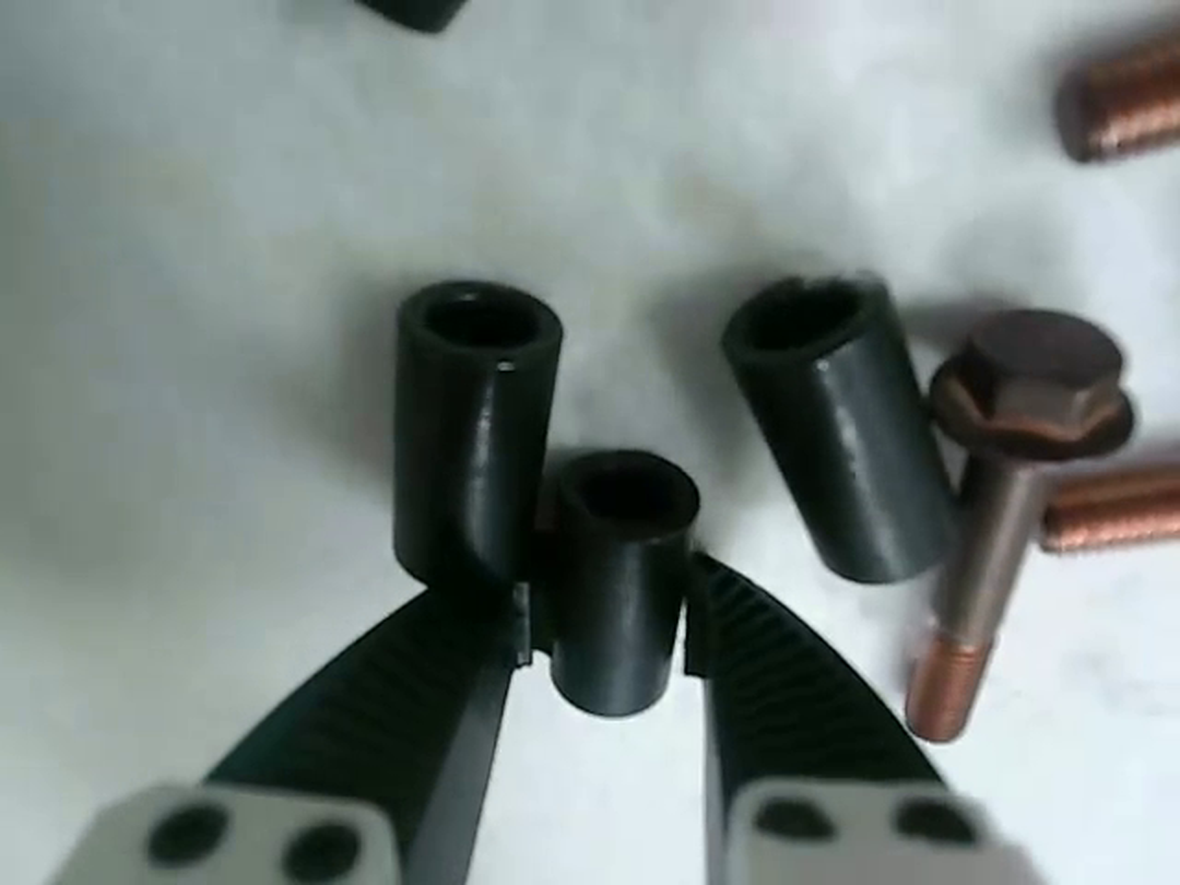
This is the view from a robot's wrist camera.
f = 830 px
What does the short black sleeve measure across (centimeters)?
Answer: I'd put it at 1.8 cm.
how far is it the copper bolt at (1005, 487) to the short black sleeve at (625, 581)
[centimeters]
Answer: Close to 4.7 cm.
What is the depth value of the short black sleeve (centimeters)?
Answer: I'd estimate 10.6 cm.
